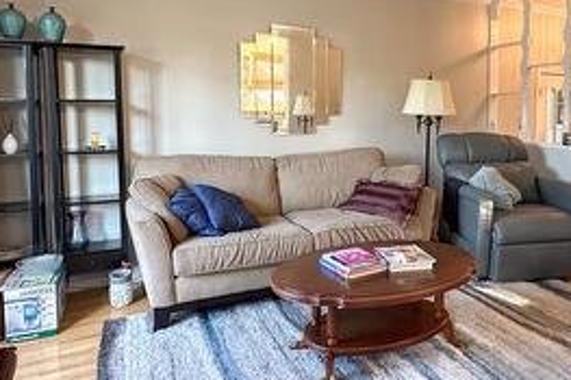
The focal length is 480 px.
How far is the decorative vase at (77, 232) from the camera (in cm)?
325.4
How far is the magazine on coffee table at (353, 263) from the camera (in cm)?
235.0
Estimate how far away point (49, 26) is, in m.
2.961
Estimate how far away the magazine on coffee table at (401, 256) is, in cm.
241.8
